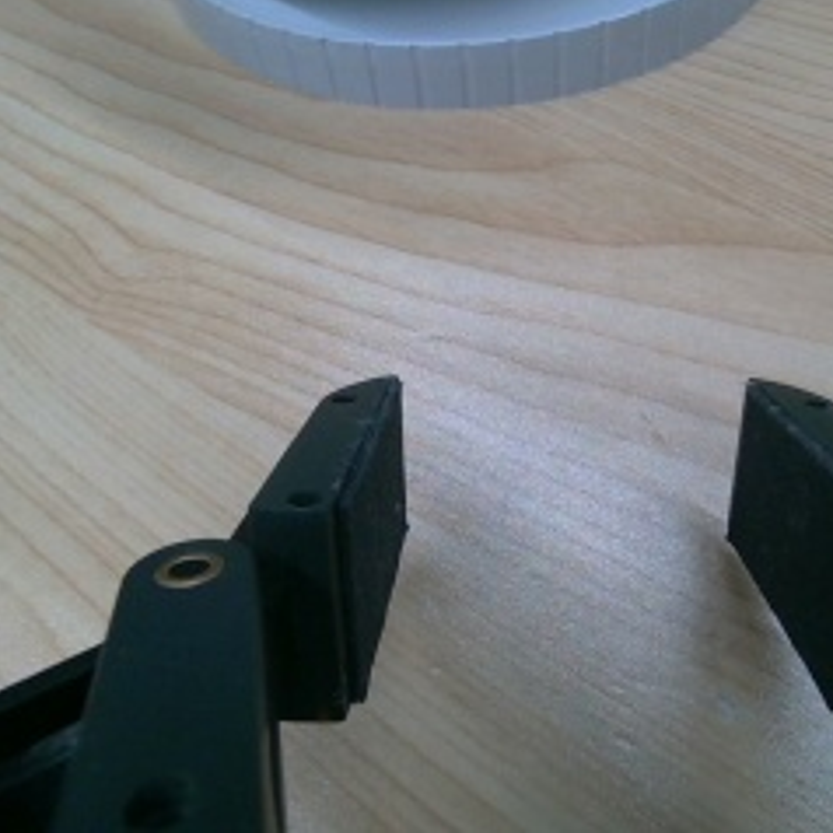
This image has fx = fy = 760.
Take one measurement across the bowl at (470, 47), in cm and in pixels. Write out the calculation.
Actual span ≈ 11.1 cm
Edges: (218, 50), (691, 50)
Span in the image = 691 - 218 = 473 px
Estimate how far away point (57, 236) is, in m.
0.15
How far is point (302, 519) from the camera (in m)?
0.07
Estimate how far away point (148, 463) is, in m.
0.12
